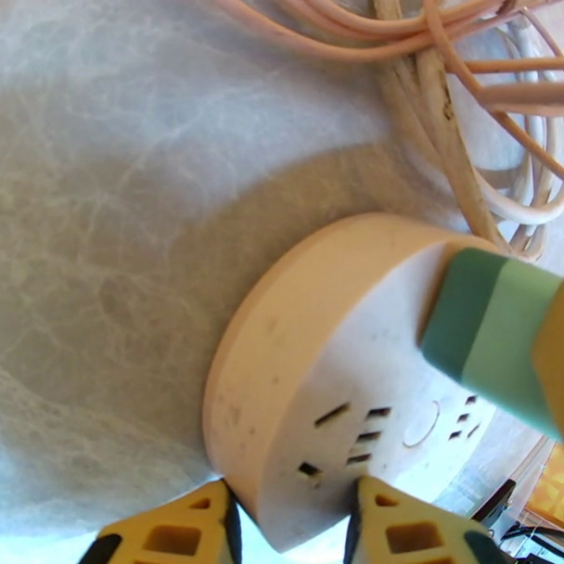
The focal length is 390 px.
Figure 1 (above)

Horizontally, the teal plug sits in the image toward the right.
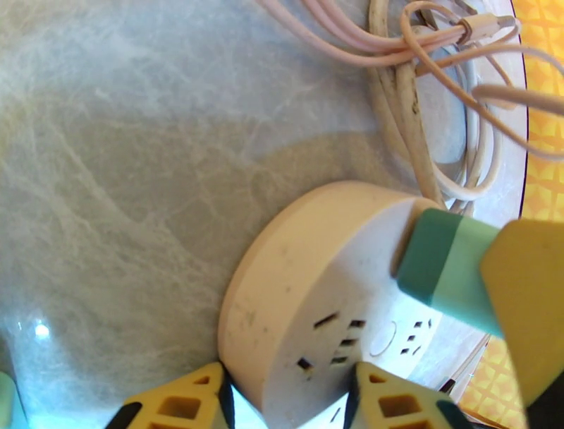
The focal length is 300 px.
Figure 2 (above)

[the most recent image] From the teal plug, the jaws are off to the left as seen in the photo.
